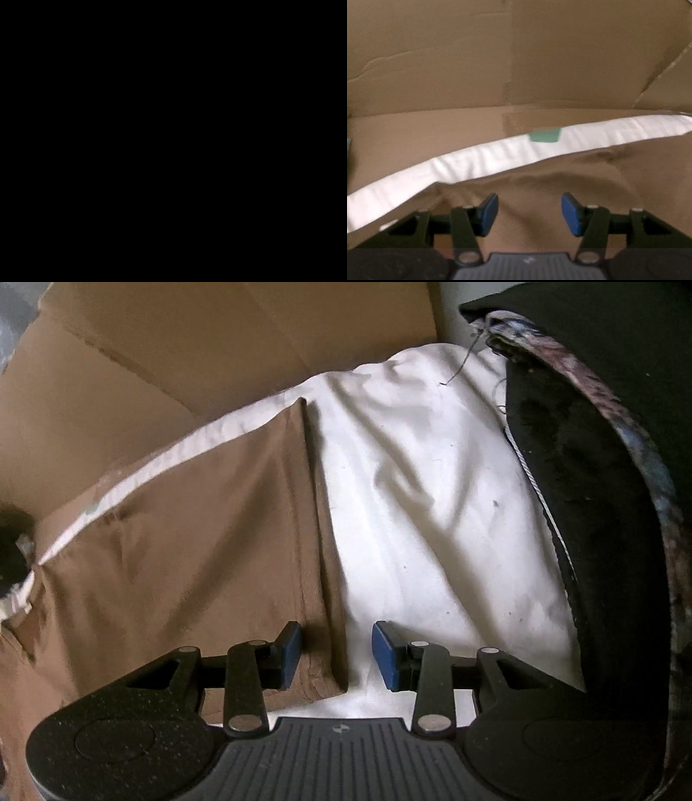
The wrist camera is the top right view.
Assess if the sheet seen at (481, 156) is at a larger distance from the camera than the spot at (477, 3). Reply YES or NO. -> YES
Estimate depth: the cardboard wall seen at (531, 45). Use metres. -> The depth of the cardboard wall seen at (531, 45) is 0.206 metres.
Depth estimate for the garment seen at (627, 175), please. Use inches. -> From where the picture was taken, the garment seen at (627, 175) is about 8.8 inches away.
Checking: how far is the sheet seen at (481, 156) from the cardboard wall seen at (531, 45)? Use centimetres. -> The direct distance between the sheet seen at (481, 156) and the cardboard wall seen at (531, 45) works out to 13.5 centimetres.
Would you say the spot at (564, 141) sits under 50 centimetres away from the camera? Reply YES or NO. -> YES
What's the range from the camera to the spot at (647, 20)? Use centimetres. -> The spot at (647, 20) has a depth from the camera of 15.7 centimetres.
